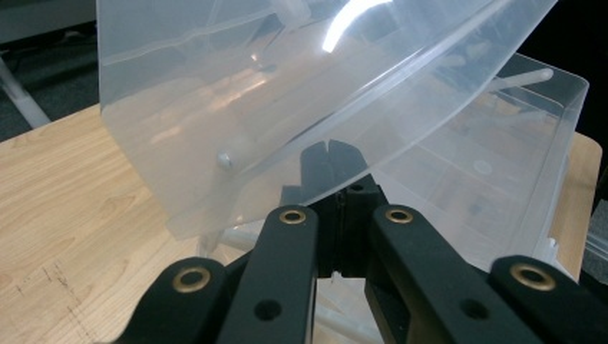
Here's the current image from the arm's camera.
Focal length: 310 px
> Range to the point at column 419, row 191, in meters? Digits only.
0.372
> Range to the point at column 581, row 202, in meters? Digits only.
0.397
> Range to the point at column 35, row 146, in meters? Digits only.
0.373
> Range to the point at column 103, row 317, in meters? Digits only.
0.258
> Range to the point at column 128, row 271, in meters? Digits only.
0.285
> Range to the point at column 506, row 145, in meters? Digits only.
0.440
